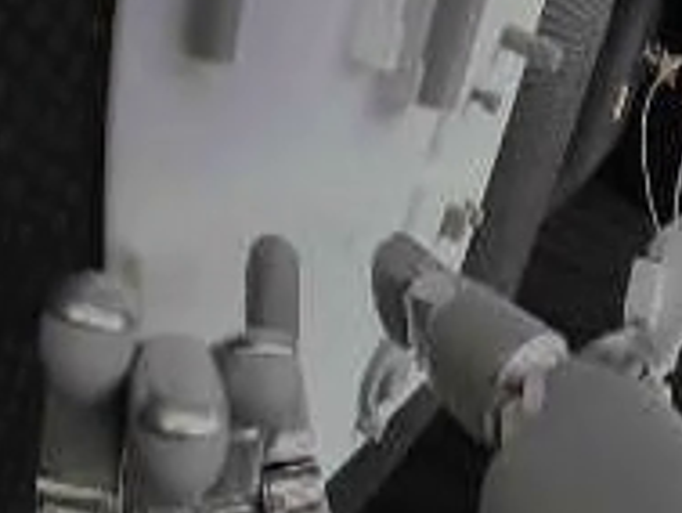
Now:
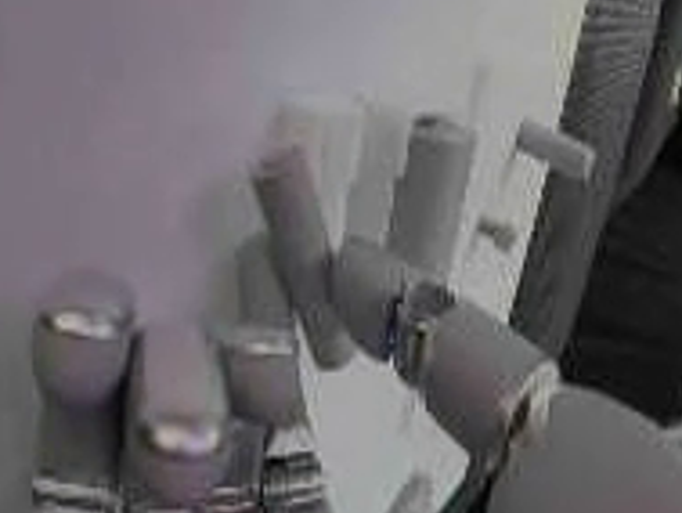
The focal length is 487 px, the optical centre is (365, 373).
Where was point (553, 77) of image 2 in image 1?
[530, 5]
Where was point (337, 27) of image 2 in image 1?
out of view
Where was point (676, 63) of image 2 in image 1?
[621, 80]
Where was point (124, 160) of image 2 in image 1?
out of view
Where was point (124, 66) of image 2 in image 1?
out of view
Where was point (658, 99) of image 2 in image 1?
[603, 108]
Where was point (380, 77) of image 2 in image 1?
out of view
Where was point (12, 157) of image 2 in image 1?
out of view
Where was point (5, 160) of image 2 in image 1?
out of view
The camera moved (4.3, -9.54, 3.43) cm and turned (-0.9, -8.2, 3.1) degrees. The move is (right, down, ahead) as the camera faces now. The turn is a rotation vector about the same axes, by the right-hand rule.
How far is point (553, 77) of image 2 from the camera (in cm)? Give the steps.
Same point in image 1: (530, 5)
Lens distortion: too large to triangulate
Estimated depth ≈ 27.5 cm
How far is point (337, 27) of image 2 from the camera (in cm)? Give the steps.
Same point in image 1: out of view, so can't triangulate
Estimated depth ≈ 12.7 cm
